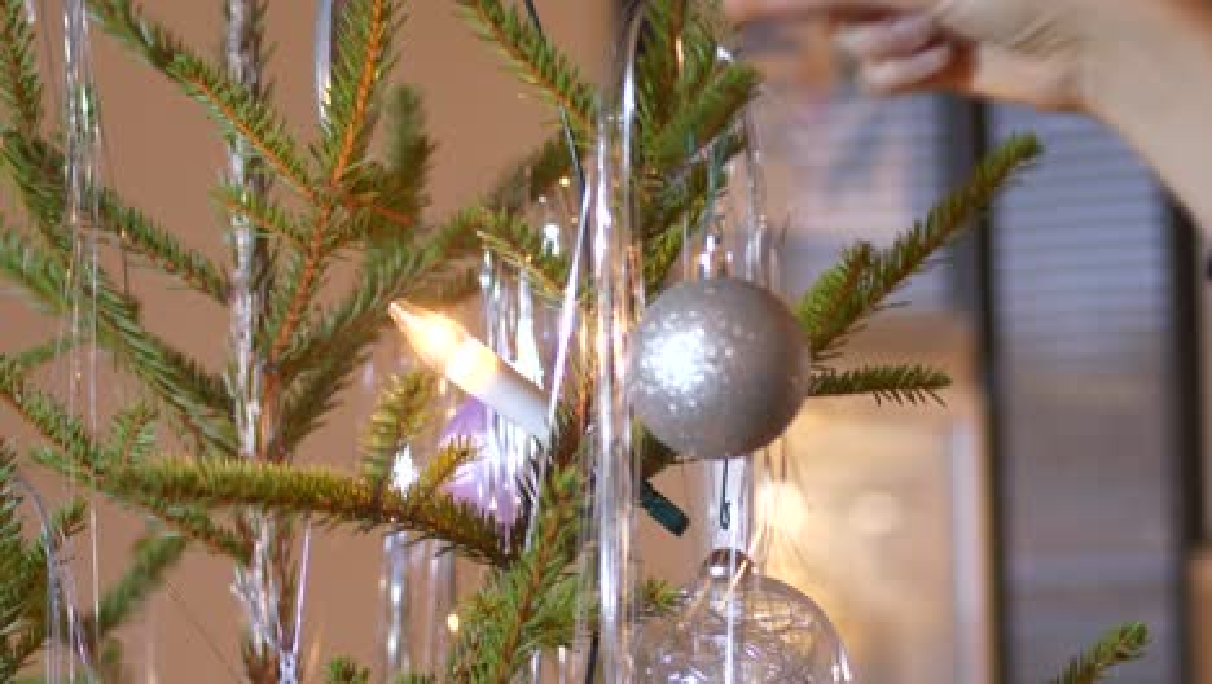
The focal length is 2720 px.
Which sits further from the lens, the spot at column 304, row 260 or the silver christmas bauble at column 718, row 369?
the spot at column 304, row 260
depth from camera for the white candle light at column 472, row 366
about 952mm
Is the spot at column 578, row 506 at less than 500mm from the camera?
no
